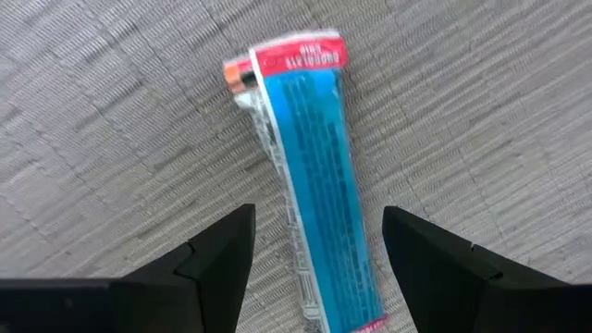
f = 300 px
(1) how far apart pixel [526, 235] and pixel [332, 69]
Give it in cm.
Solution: roughly 12.5 cm
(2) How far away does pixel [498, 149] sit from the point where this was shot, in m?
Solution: roughly 0.130 m
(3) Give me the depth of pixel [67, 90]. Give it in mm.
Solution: roughly 111 mm
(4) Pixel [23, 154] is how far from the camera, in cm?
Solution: roughly 11.6 cm
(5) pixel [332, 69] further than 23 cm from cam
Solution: nope
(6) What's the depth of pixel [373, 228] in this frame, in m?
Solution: roughly 0.136 m
